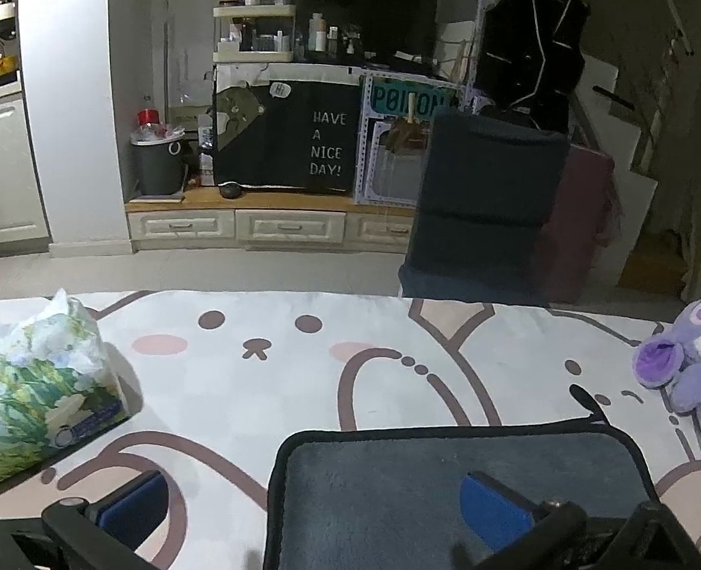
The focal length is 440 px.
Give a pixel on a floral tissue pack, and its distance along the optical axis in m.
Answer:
[0,402], 0.202 m

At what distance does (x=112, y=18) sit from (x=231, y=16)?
49.3 centimetres

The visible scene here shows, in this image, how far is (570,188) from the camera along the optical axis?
5.537ft

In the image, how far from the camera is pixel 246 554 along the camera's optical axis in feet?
0.70

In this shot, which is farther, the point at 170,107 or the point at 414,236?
the point at 170,107

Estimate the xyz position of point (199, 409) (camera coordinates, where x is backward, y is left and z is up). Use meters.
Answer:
(-0.302, 0.110, -0.089)

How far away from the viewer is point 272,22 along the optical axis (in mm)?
1624

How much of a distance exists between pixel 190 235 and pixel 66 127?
0.79m

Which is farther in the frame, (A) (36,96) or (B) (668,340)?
(A) (36,96)

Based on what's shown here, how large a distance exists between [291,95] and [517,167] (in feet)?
3.58

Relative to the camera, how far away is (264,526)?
0.23m

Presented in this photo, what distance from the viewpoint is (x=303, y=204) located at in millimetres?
1935

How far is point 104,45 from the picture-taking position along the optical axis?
140.9cm

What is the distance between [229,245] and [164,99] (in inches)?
33.71

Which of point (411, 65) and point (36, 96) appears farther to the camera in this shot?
point (411, 65)

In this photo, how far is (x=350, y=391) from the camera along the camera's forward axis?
0.34m

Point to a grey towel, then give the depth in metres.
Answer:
(434, 490), 0.257 metres

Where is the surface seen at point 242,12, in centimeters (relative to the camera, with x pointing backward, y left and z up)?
(-153.6, 40.2, 114.2)

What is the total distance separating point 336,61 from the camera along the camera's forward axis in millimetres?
1701
